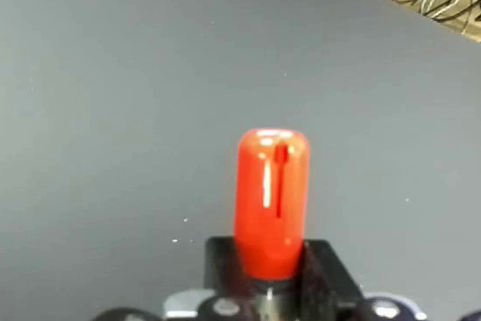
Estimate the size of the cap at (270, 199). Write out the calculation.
Actual size ≈ 3.8 cm
Edge pixels: (267, 281), (274, 129)
Apparent size = √((274 - 267)² + (281 - 129)²) = 152 px
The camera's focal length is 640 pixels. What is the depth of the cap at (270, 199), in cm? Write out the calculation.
Distance from the camera = focal length · actual size / apparent size = 640 · 3.8 / 152 = 16.0 cm
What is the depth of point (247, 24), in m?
0.390
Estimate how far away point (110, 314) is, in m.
0.123
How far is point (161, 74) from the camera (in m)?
0.372
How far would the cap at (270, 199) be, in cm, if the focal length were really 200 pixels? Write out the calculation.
Distance from the camera = focal length · actual size / apparent size = 200 · 3.8 / 152 = 5.0 cm
